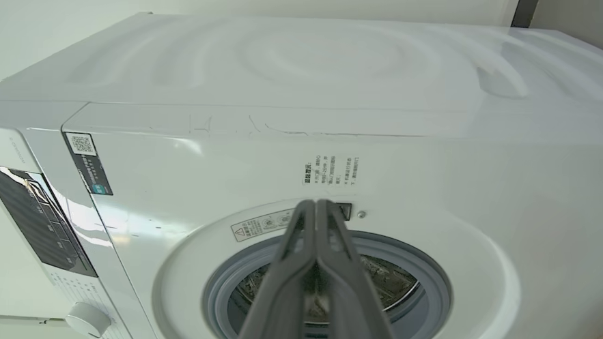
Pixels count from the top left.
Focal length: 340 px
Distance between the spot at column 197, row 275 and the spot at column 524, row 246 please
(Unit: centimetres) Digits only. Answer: 37.9
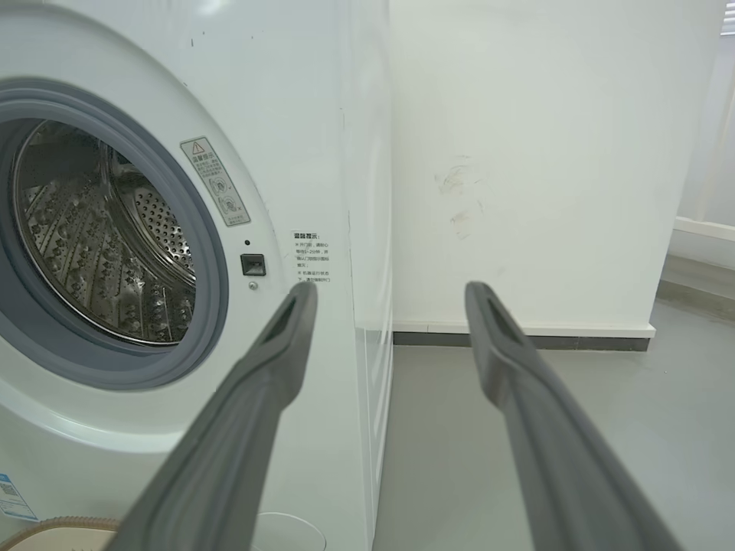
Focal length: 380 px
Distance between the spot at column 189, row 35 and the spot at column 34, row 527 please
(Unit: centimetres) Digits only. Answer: 60.1
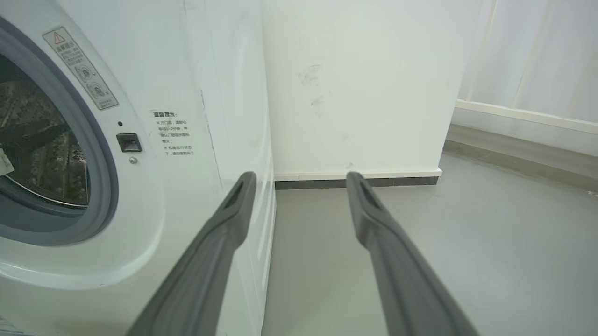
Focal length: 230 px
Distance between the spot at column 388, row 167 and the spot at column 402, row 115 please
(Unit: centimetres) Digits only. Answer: 21.7
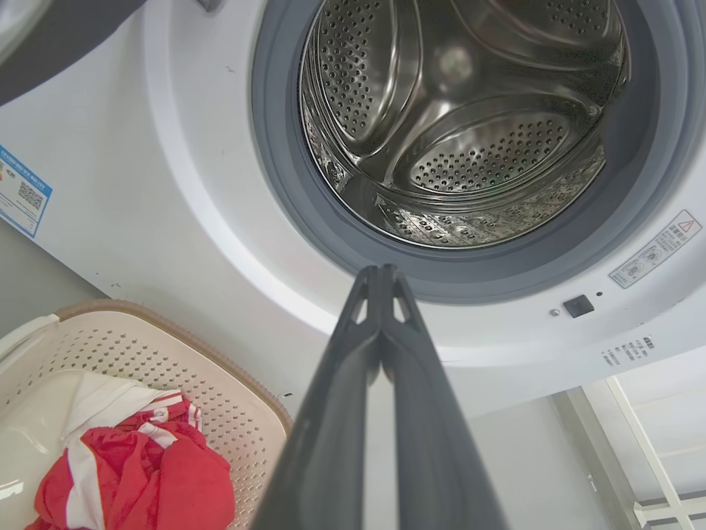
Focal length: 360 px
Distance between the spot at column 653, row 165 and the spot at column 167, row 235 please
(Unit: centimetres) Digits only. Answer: 44.4
